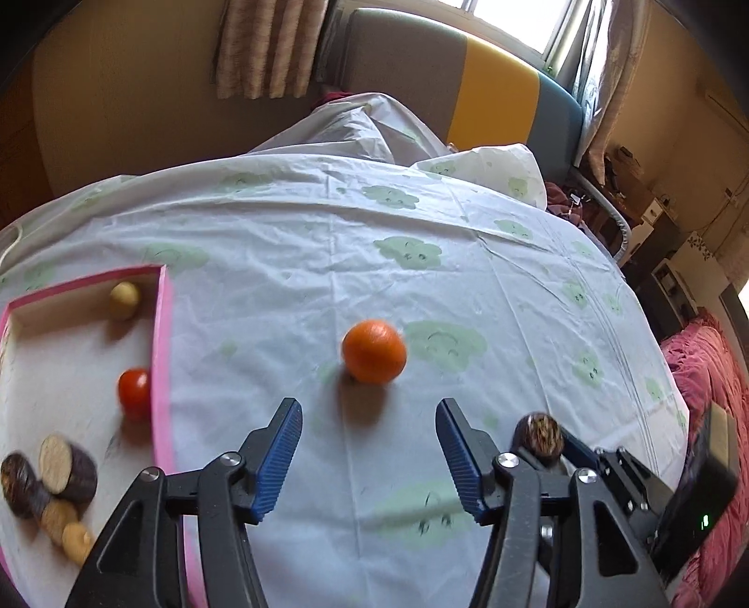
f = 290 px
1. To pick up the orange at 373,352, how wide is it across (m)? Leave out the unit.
0.038
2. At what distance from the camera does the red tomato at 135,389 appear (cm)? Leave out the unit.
11.3
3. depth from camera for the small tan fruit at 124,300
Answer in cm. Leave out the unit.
14.1
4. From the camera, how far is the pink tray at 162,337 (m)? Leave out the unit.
0.139
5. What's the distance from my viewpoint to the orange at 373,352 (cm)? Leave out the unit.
15.7
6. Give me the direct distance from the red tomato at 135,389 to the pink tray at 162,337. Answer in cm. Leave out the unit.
3.8
